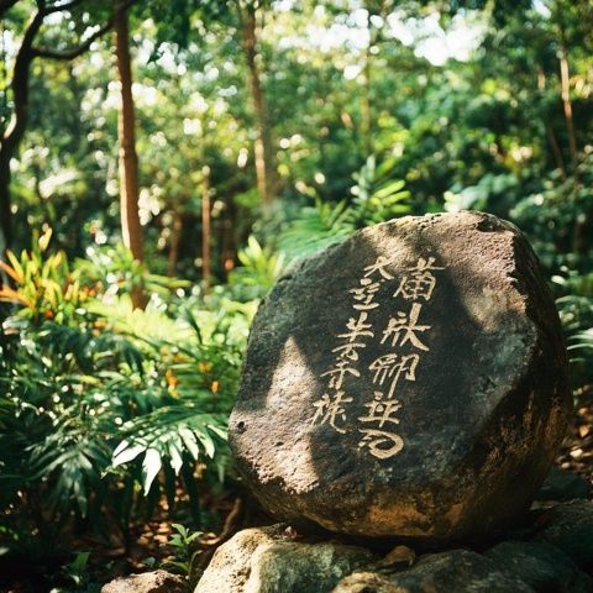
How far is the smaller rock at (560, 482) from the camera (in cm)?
317.4
